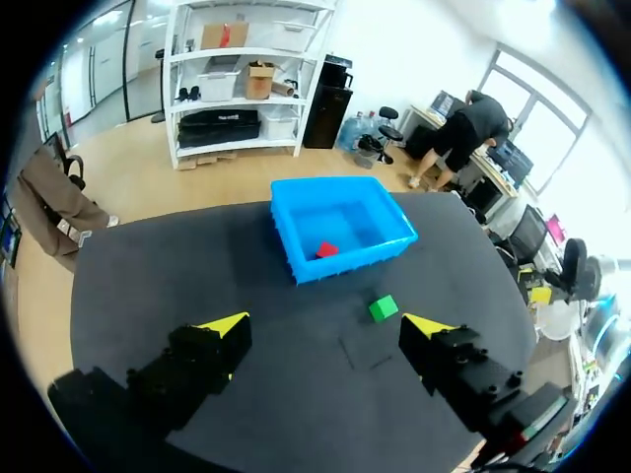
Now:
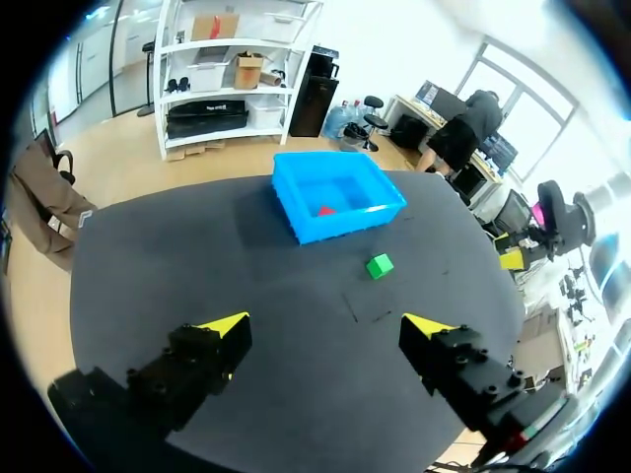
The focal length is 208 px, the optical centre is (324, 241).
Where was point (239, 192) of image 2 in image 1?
[235, 221]
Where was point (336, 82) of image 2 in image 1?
[350, 92]
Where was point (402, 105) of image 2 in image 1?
[417, 116]
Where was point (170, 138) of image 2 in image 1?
[181, 147]
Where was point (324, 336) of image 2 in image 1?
[316, 383]
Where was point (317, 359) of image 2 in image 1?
[307, 405]
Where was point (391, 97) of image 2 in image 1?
[406, 107]
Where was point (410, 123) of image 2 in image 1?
[426, 135]
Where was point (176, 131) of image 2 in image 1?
[188, 140]
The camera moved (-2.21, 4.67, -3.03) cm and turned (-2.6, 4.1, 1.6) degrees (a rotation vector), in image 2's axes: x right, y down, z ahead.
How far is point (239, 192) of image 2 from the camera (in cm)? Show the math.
Match in image 1: (235, 221)
Lens distortion: too large to triangulate
Estimated depth ≈ 36.7 cm
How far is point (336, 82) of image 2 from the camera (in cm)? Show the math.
Match in image 1: (350, 92)
Lens distortion: too large to triangulate
Estimated depth ≈ 148.5 cm
